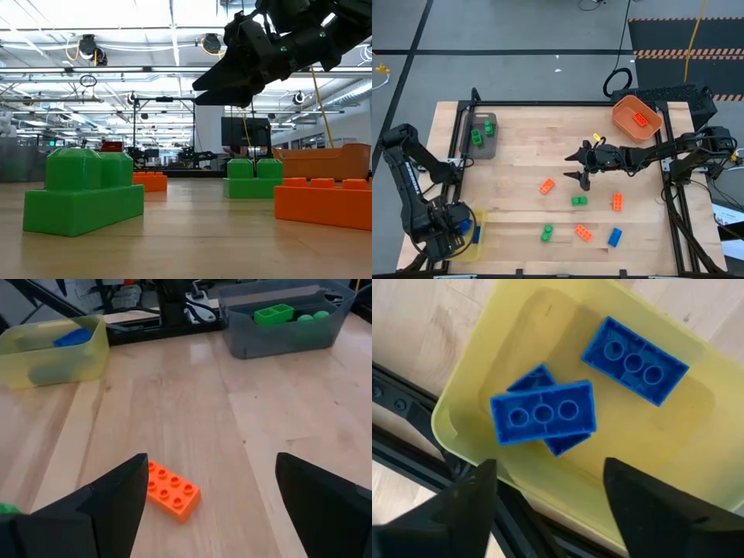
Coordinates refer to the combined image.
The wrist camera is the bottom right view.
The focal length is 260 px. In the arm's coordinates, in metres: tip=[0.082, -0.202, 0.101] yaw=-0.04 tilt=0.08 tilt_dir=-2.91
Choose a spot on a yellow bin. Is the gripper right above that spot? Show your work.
Yellow bin: at (738, 480)
Going straight down, the gripper lands at: (547, 399)
Offset right in the picture ~ 0.146 m
Offset up in the picture ~ -0.052 m
Picture right, in the arm's axes = (cos(yaw), sin(yaw)) = (cos(-0.04), sin(-0.04)) = (0.999, -0.040)
Picture up, in the arm's axes = (-sin(yaw), cos(yaw)) = (0.040, 0.999)
Move = offset right * picture right + offset up * picture up = 0.146 * (0.999, -0.040) + (-0.052) * (0.040, 0.999) = (0.144, -0.058) m
Goal = tip + move = (0.082, -0.202) + (0.144, -0.058) = (0.226, -0.260) m
Length of the move = sqrt(0.144**2 + (-0.058)**2) = 0.155 m
Lined up (within 0.02 m)? 0.155 >= 0.02, so no
